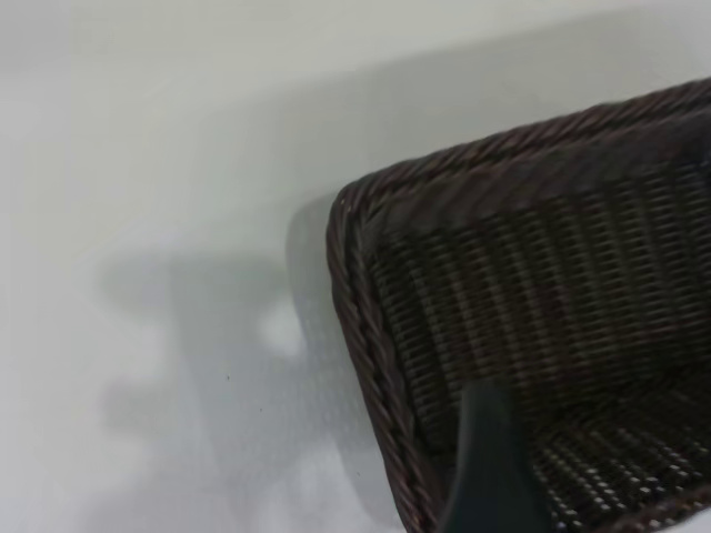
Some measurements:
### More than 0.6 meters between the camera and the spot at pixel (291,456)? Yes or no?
no

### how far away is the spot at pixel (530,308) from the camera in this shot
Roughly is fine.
The depth is 41 centimeters.

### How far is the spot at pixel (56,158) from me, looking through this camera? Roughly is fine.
It's about 37 centimeters away.

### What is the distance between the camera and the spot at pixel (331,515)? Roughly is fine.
It's 39 centimeters away.

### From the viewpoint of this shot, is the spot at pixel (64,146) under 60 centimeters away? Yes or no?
yes

